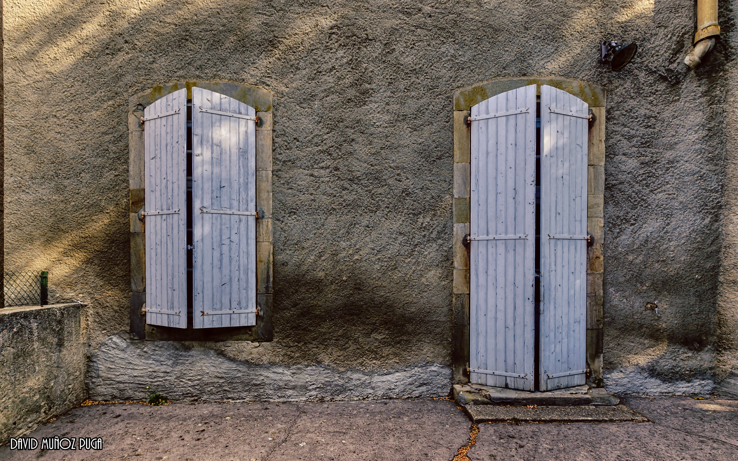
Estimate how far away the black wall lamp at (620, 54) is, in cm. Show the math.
Endpoints: (600, 50), (637, 50)
Real size ≈ 34.4 cm
Apparent size = 637 − 600 = 37 px
Focal length ≈ 340 px
Distance = focal length × real size ÷ apparent size = 340 × 34.4 ÷ 37 = 316.1 cm
